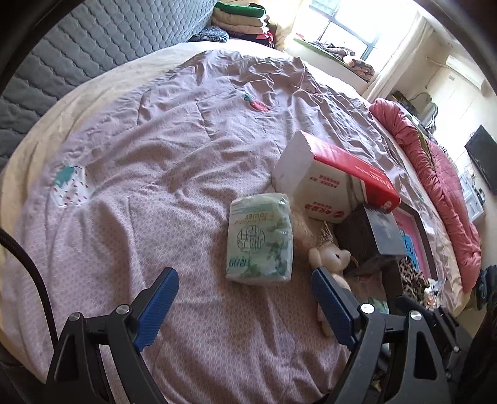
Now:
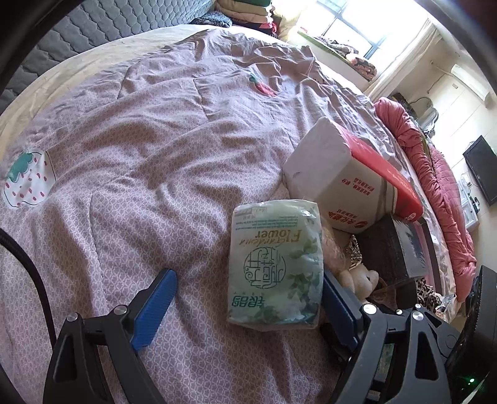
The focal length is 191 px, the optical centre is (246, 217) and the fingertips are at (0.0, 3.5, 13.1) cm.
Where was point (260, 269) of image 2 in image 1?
[248, 240]
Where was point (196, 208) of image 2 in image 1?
[203, 203]
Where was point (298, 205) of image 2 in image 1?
[272, 196]
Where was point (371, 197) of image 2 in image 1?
[339, 190]
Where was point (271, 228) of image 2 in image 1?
[254, 212]
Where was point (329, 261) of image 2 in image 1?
[302, 239]
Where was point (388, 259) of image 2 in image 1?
[362, 242]
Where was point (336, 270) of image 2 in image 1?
[307, 247]
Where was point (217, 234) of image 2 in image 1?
[219, 220]
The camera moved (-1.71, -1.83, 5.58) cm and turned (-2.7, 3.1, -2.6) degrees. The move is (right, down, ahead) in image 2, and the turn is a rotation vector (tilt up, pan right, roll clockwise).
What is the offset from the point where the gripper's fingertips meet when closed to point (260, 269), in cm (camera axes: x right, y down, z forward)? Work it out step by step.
Match in image 1: (248, 240)
Lens distortion: small
With the camera's turn undone = (248, 240) rotated by (2.7, -3.1, 2.6) degrees = (237, 231)
Shift in y = 231 − 269 = -38 px
Pixels from centre = 231 − 217 = 14 px
Depth = (focal length × move down − pixels from centre × move ahead) ÷ shift = (191 × (-1.83) − 14 × 5.58) ÷ (-38) = (-349.53 − 78.12) ÷ (-38) = -427.65 ÷ (-38) = 11.3 cm
Right of the camera = (x − centre x) × depth ÷ focal length = (260 − 246) × 11.3 ÷ 191 = 0.8 cm
Down from the camera = (y − centre y) × depth ÷ focal length = (269 − 217) × 11.3 ÷ 191 = 3.1 cm
From the fingertips = (right, down, depth) − fingertips = (0.8, 3.1, 11.3) − (0.0, 3.5, 13.1) = (0.8, -0.4, -1.8) cm
Between the fingers? yes
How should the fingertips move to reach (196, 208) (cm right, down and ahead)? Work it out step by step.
Match in image 1: (203, 203)
Lens distortion: too large to triangulate
Estimated depth ≈ 13.3 cm
Right of the camera = (x − centre x) × depth ÷ focal length = (196 − 246) × 13.3 ÷ 191 = -3.5 cm
Down from the camera = (y − centre y) × depth ÷ focal length = (208 − 217) × 13.3 ÷ 191 = -0.6 cm
From the fingertips = (right, down, depth) − fingertips = (-3.5, -0.6, 13.3) − (0.0, 3.5, 13.1) = (-3.5, -4.1, 0.2) cm
Between the fingers? no
